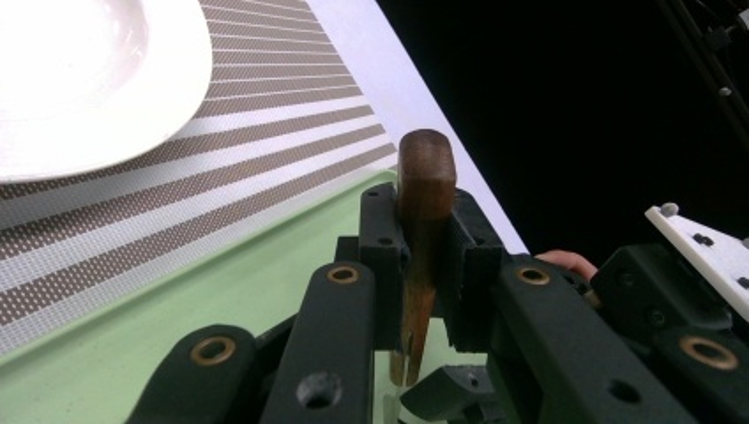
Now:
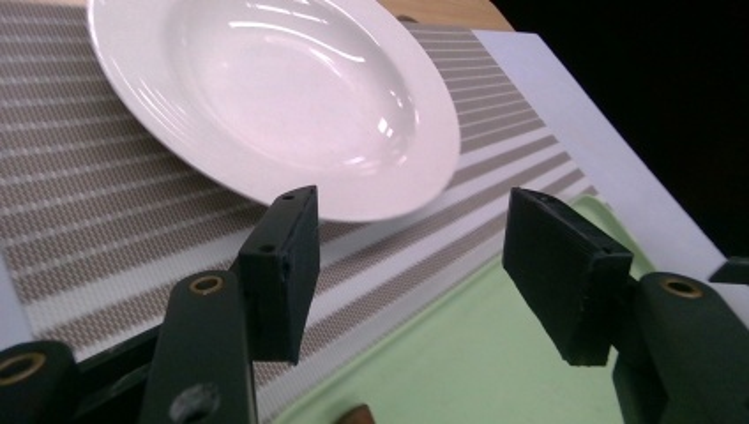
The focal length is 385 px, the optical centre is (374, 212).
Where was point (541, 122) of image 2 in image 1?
[358, 90]
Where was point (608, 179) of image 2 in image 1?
hidden
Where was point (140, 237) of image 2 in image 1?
out of view
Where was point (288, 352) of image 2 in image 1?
on the gripper
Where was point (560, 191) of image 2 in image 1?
[365, 165]
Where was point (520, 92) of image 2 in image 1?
[339, 56]
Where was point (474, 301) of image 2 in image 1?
[209, 289]
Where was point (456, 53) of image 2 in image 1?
out of view
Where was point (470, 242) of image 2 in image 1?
[225, 217]
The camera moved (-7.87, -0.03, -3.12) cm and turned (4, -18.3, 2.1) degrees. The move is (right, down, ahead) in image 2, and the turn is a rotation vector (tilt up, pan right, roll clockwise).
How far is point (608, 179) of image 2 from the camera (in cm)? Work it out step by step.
Same point in image 1: hidden, so can't triangulate
Estimated depth ≈ 43.2 cm
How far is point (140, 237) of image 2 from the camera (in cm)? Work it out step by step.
Same point in image 1: out of view, so can't triangulate
Estimated depth ≈ 16.4 cm
